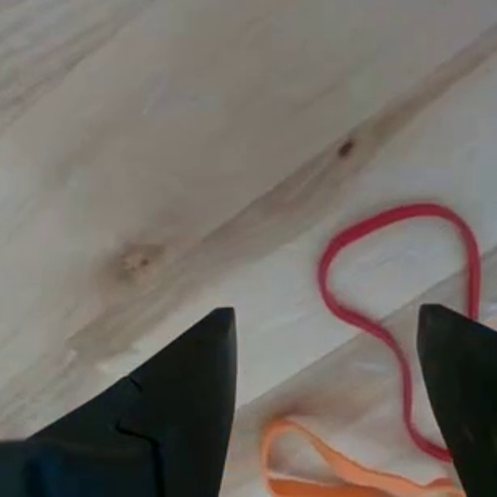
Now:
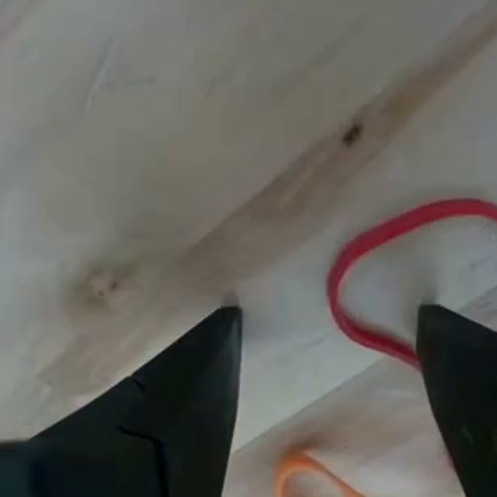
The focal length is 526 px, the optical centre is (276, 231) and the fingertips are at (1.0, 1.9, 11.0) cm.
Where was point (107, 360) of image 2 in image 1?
[129, 328]
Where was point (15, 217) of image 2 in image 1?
[67, 203]
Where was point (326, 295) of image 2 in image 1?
[316, 278]
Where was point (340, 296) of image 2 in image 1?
[328, 279]
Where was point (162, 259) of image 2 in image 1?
[186, 242]
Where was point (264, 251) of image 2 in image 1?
[269, 239]
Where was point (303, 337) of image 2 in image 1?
[295, 313]
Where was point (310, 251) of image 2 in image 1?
[306, 240]
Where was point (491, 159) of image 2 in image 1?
[450, 172]
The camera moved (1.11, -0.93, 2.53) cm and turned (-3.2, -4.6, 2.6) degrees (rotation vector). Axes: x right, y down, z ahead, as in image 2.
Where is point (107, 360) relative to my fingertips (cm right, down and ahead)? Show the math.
Same point in image 1: (129, 328)
Lens distortion: small
Corrected for the turn = (129, 328) rotated by (3.2, 4.6, -2.6) degrees = (178, 302)
Disparity in x = 178 - 107 = 71 px
Pixels from centre = 178 - 276 = -98 px
Depth = (focal length * move right - pixels from centre * move ahead) / disparity = (526 * 1.11 - (-98) * 2.53) / 71 = (583.86 - (-247.94)) / 71 = 831.8 / 71 = 11.7 cm
Right of the camera = (x - centre x) * depth / focal length = (107 - 276) * 11.7 / 526 = -3.8 cm
Down from the camera = (y - centre y) * depth / focal length = (360 - 231) * 11.7 / 526 = 2.9 cm
Offset = (right, down, depth) - fingertips = (-3.8, 2.9, 11.7) - (1.0, 1.9, 11.0) = (-4.8, 1.0, 0.7) cm
Between the fingers? maybe
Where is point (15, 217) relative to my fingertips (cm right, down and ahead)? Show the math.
Same point in image 1: (67, 203)
Lens distortion: small
Corrected for the turn = (67, 203) rotated by (3.2, 4.6, -2.6) degrees = (112, 183)
Disparity in x = 112 - 15 = 97 px
Pixels from centre = 112 - 276 = -164 px
Depth = (focal length * move right - pixels from centre * move ahead) / disparity = (526 * 1.11 - (-164) * 2.53) / 97 = (583.86 - (-414.92)) / 97 = 998.78 / 97 = 10.3 cm
Right of the camera = (x - centre x) * depth / focal length = (15 - 276) * 10.3 / 526 = -5.1 cm
Down from the camera = (y - centre y) * depth / focal length = (217 - 231) * 10.3 / 526 = -0.3 cm
Offset = (right, down, depth) - fingertips = (-5.1, -0.3, 10.3) - (1.0, 1.9, 11.0) = (-6.1, -2.2, -0.7) cm
Between the fingers? no
